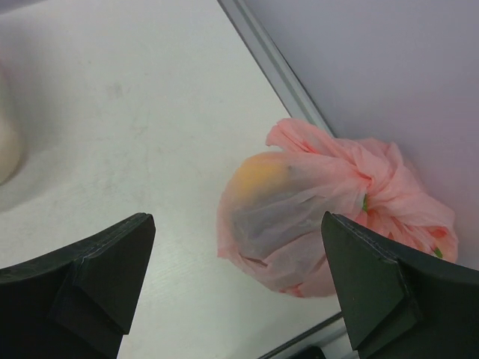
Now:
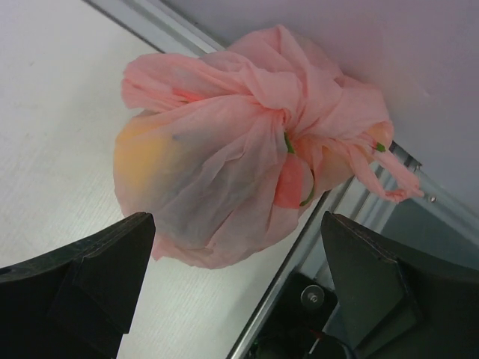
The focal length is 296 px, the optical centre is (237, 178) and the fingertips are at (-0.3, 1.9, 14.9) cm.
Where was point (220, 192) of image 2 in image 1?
[301, 213]
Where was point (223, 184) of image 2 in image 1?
[306, 209]
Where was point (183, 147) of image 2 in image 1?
[291, 175]
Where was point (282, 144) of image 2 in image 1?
[360, 201]
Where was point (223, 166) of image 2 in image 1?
[312, 197]
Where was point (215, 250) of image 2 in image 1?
[269, 266]
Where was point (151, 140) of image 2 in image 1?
[272, 164]
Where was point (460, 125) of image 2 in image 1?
out of view
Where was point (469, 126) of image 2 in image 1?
out of view
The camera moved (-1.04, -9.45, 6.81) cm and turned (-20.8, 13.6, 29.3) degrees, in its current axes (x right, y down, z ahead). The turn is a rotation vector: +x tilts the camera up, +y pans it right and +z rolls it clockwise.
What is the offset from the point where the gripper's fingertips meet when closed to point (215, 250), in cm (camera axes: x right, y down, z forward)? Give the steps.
Same point in image 1: (269, 266)
Lens distortion: small
With the camera's turn undone = (269, 266) rotated by (20.8, -13.6, -29.3) degrees = (212, 152)
Shift in y = 152 - 250 = -98 px
Pixels from centre = 152 - 178 = -26 px
Depth = (focal length · move down - pixels from centre · move ahead) / shift = (296 · (-9.45) - (-26) · 6.81) / (-98) = (-2797.2 - (-177.06)) / (-98) = -2620.14 / (-98) = 26.7 cm
Right of the camera = (x - centre x) · depth / focal length = (215 - 237) · 26.7 / 296 = -2.0 cm
Down from the camera = (y - centre y) · depth / focal length = (250 - 178) · 26.7 / 296 = 6.5 cm
From the fingertips = (right, down, depth) - fingertips = (-2.0, 6.5, 26.7) - (-0.3, 1.9, 14.9) = (-1.7, 4.6, 11.8) cm
Would closing now pinch that exact spot? no
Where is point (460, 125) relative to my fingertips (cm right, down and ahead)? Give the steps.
Same point in image 1: out of view, so can't triangulate
Depth ≈ 26.2 cm
Right of the camera ≈ 20.0 cm
Down from the camera ≈ -4.8 cm
From the fingertips = (right, down, depth) - fingertips = (20.0, -4.8, 26.2) - (-0.3, 1.9, 14.9) = (20.3, -6.7, 11.3) cm
Would closing now pinch that exact spot? no
